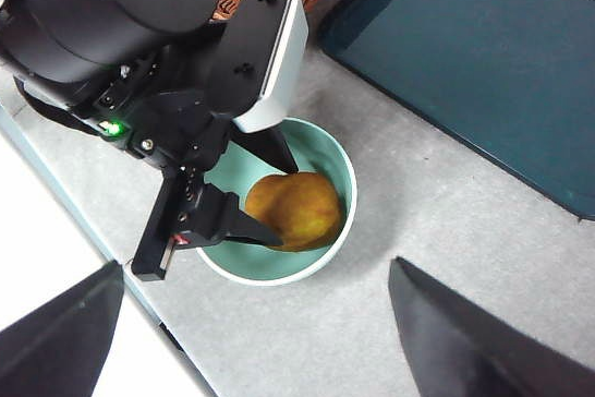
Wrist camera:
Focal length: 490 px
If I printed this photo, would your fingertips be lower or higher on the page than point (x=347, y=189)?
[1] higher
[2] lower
2
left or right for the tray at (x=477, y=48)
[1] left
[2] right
2
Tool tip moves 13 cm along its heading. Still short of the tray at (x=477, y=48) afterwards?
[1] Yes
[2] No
1
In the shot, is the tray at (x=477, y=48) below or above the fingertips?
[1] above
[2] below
1
